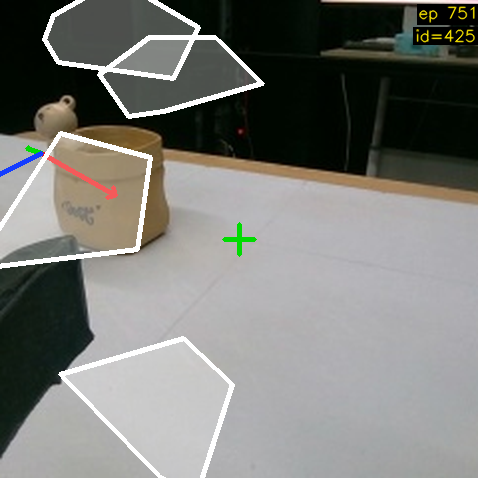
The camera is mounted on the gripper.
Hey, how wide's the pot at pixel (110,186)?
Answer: Around 7.7cm, I'd say.
